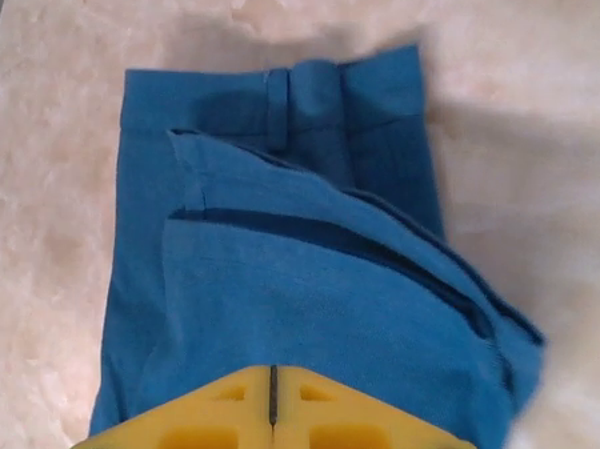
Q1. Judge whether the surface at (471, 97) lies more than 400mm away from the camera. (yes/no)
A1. no

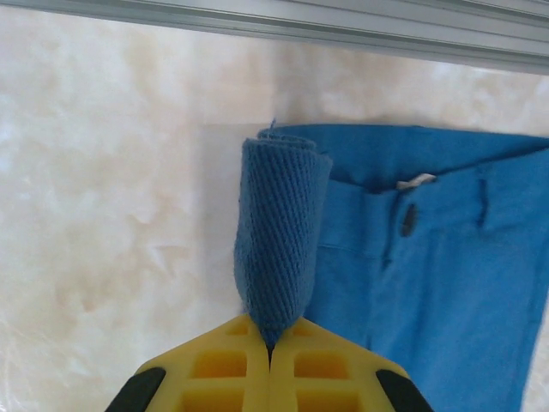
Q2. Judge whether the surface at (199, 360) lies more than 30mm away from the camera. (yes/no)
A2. yes

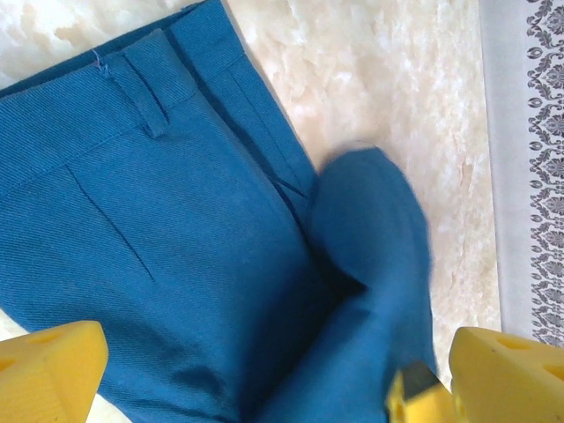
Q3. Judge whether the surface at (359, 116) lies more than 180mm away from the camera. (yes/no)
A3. yes

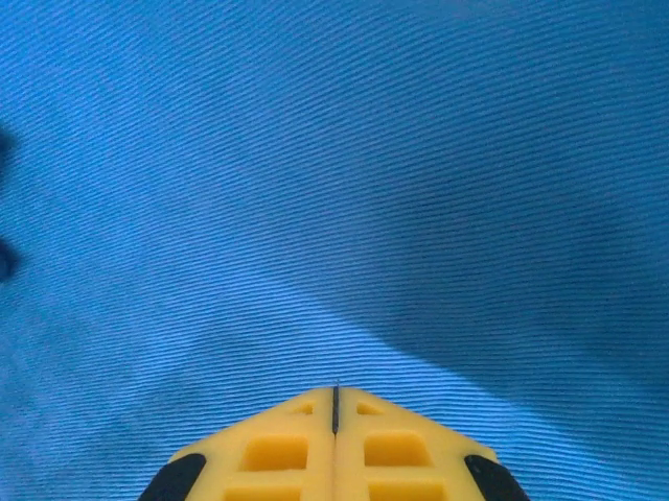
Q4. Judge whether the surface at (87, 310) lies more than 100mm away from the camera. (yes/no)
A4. yes

